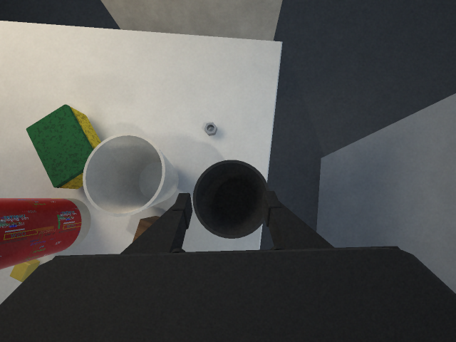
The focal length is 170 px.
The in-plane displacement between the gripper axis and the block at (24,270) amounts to 26.1 cm left and 15.0 cm down.
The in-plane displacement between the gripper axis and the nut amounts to 2.4 cm left and 0.7 cm up.
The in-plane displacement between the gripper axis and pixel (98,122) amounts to 19.4 cm left and 1.1 cm up.
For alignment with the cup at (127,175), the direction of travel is left.
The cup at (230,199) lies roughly 12.6 cm from the fingertips.
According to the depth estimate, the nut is 25.1 cm from the camera.
